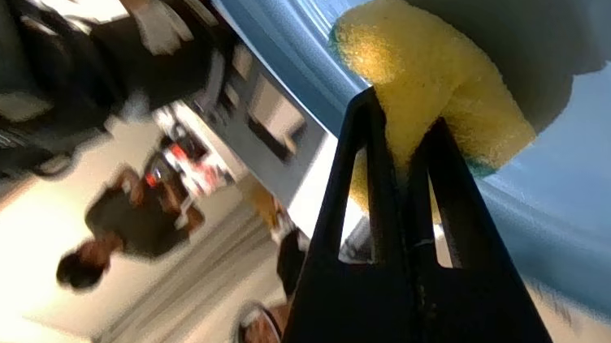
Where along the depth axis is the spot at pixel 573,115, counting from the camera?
0.132 meters

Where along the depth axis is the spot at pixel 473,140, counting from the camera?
0.122 meters

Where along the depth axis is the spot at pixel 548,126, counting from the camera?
0.142 meters

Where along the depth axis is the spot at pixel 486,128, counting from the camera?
0.121 meters

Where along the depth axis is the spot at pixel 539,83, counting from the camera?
0.132 meters

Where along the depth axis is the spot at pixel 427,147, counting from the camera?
0.115 meters

